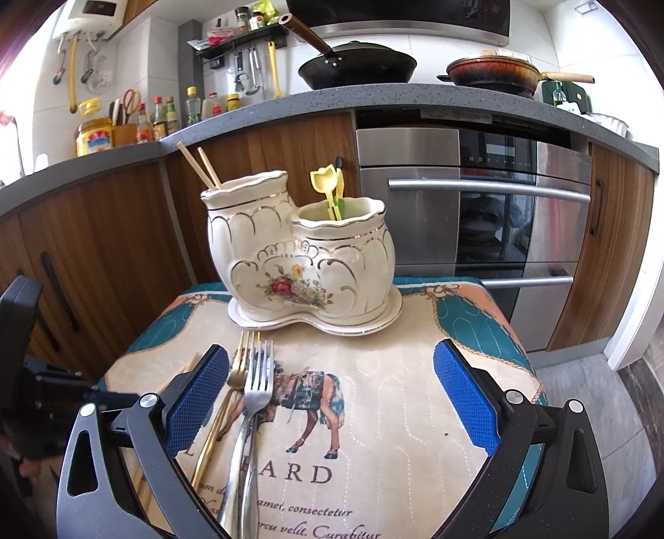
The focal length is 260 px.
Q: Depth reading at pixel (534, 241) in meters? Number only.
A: 0.453
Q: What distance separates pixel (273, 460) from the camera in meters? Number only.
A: 0.134
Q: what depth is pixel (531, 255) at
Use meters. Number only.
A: 0.470
